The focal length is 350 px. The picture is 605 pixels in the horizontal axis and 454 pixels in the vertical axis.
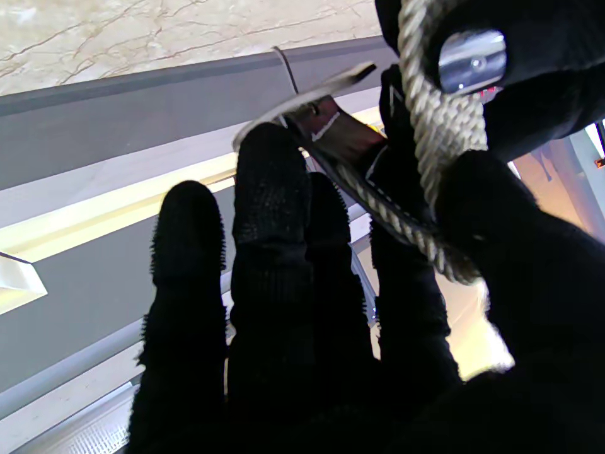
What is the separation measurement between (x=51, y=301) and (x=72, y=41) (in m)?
0.221

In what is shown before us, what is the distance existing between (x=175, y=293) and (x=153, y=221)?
0.928 ft

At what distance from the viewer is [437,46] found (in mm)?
76

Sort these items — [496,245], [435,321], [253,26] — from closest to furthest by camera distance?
[496,245], [435,321], [253,26]

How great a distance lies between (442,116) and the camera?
84 mm

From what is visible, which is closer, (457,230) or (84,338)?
(457,230)

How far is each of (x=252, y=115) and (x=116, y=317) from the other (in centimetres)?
27.4

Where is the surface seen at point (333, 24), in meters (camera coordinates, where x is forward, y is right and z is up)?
(0.461, 0.042, 0.273)

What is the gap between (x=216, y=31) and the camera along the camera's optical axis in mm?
368

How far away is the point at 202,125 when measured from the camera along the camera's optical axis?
16.21 inches

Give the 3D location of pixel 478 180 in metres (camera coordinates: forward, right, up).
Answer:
(0.077, 0.041, 0.011)

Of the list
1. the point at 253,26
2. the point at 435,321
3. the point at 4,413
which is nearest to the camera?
the point at 435,321

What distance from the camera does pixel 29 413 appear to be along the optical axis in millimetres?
295

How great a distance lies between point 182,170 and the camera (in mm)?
391

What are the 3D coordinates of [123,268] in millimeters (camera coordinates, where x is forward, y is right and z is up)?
(347, -172, -40)

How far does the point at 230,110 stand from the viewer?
0.431 meters

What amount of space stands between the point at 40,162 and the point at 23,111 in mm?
52

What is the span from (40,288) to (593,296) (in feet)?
1.260

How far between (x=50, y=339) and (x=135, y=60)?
0.902 feet

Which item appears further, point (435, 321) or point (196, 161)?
point (196, 161)

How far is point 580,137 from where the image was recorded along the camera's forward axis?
89.3 centimetres

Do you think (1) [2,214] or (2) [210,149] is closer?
(1) [2,214]

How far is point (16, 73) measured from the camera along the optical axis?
311 millimetres
